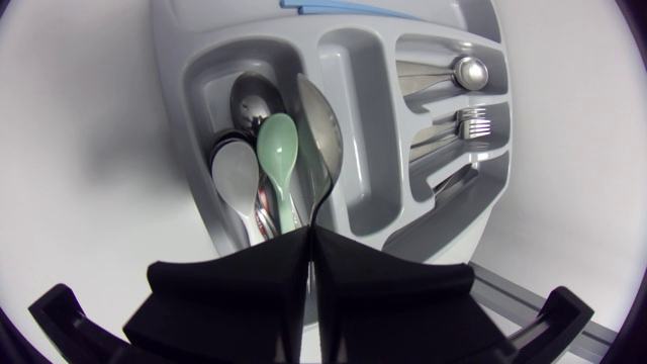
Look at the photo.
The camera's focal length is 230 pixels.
The camera depth at the large metal spoon at (319,121) is 3.9 inches.
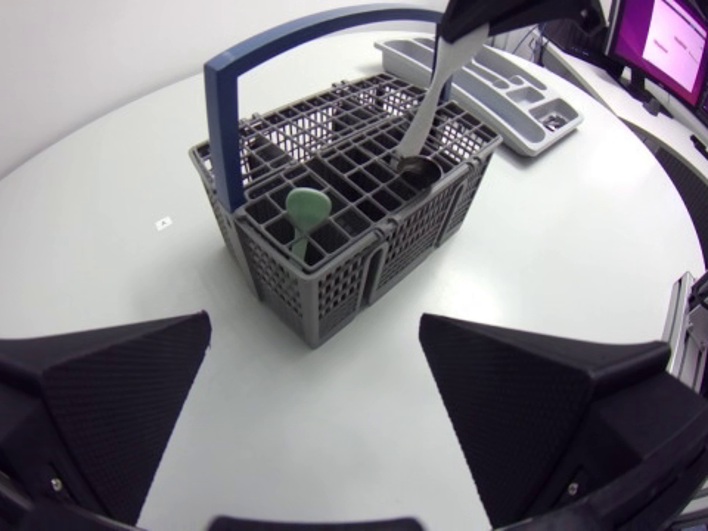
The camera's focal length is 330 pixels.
The camera depth at pixel (404,396) is 9.9 inches.
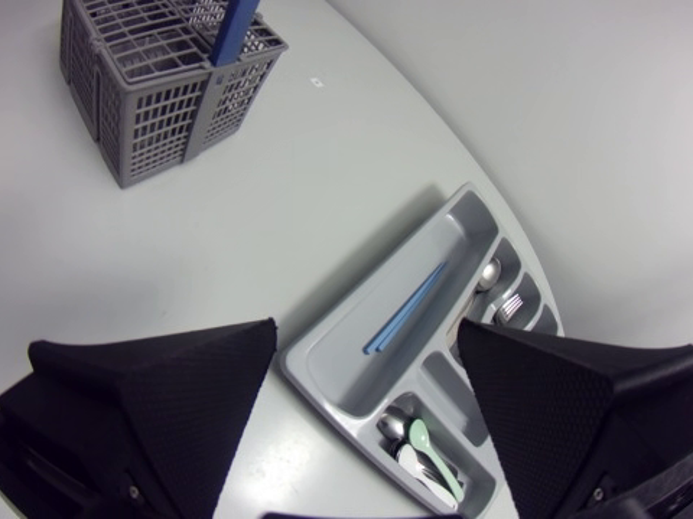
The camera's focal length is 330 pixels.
The camera depth at the fork at (507,304) is 17.4 inches.
